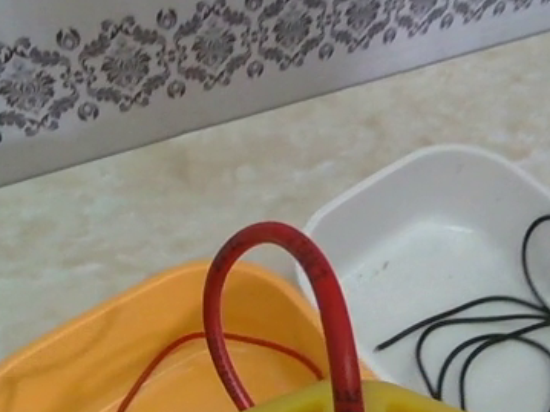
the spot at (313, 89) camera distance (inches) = 19.2
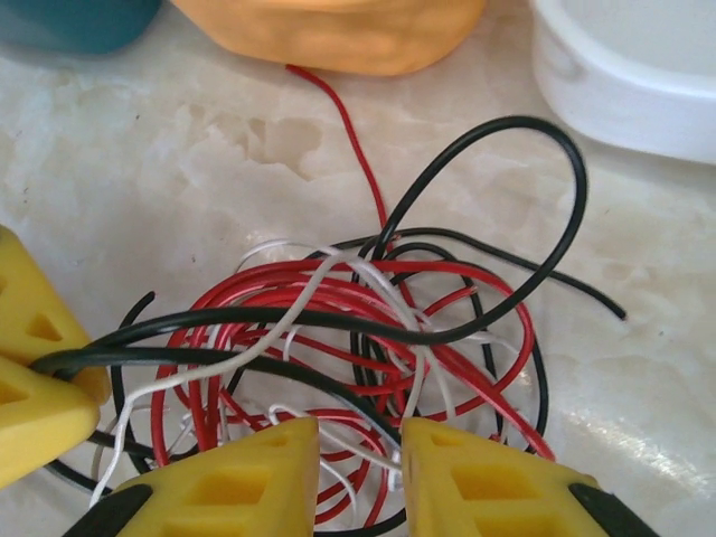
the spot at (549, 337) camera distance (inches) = 6.6
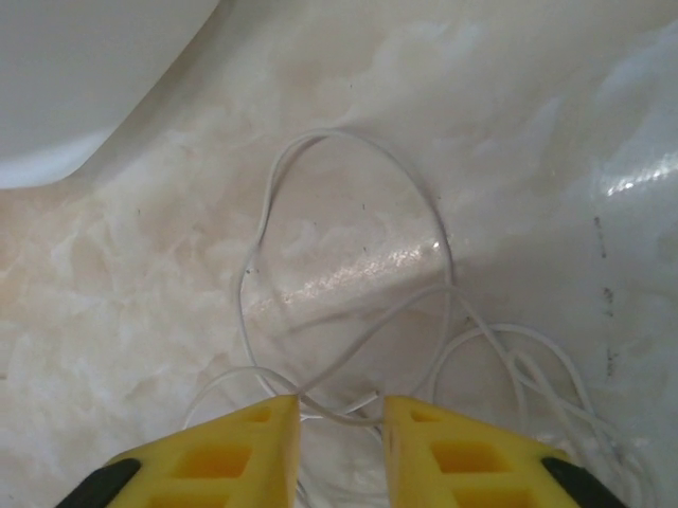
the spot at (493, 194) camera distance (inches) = 4.0
